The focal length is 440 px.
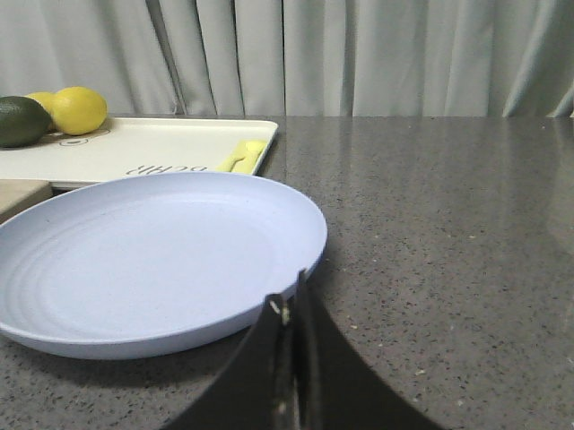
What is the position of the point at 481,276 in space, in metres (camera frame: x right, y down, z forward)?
(0.130, 0.048, 0.295)

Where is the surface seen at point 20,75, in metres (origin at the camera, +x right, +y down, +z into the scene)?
(-0.462, -0.226, 0.779)

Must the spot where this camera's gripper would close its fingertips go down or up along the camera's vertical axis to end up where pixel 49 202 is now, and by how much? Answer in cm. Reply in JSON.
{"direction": "up", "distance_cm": 3.4}

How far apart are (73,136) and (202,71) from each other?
0.761 feet

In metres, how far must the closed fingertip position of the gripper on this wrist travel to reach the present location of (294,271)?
0.171

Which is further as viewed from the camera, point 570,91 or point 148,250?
point 570,91

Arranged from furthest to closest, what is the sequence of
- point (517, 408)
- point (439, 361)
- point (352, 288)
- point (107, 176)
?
point (107, 176)
point (352, 288)
point (439, 361)
point (517, 408)

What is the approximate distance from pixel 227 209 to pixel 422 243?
0.546ft

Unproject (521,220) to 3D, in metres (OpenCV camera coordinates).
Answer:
(0.196, 0.013, 0.367)

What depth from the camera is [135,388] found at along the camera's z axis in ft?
0.710

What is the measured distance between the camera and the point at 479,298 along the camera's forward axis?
0.893 ft

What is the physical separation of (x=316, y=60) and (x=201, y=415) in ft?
2.286

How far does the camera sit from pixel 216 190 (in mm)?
404

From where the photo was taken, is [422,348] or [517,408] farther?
[422,348]

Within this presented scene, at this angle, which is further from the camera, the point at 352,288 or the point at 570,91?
the point at 570,91

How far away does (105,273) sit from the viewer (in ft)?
1.015

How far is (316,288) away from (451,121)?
485mm

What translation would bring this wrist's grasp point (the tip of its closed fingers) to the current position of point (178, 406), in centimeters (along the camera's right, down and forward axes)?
(-5.2, 6.1, 8.9)

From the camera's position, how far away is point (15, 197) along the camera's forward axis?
0.406 m

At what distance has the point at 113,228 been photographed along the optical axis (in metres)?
0.369

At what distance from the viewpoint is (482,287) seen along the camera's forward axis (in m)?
0.283

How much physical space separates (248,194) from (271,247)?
78 mm

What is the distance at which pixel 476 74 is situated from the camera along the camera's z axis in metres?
0.681

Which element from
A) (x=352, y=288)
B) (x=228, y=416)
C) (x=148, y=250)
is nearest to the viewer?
(x=228, y=416)

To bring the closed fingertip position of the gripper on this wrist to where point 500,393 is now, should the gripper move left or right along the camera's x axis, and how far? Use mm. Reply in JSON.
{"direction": "right", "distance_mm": 97}

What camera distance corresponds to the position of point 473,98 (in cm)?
69.5

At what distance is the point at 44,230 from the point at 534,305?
34.4cm
